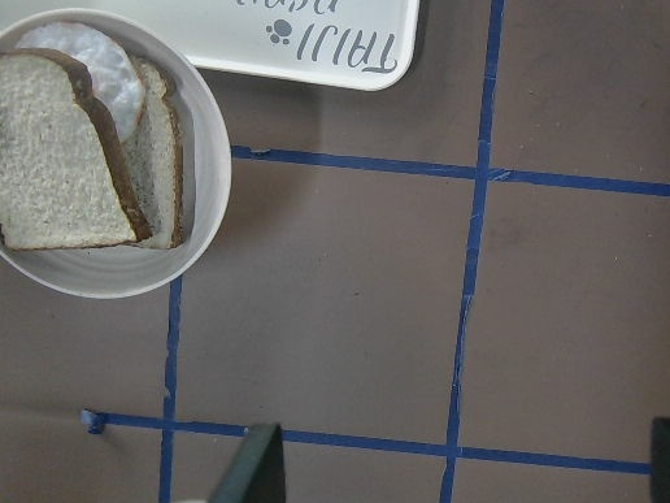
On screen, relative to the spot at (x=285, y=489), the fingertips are higher.
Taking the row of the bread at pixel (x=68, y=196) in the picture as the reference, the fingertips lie below it.
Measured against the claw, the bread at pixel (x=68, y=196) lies left.
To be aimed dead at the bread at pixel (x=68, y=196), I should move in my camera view up.
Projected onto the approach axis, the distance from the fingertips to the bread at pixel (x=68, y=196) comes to 23.4 cm.
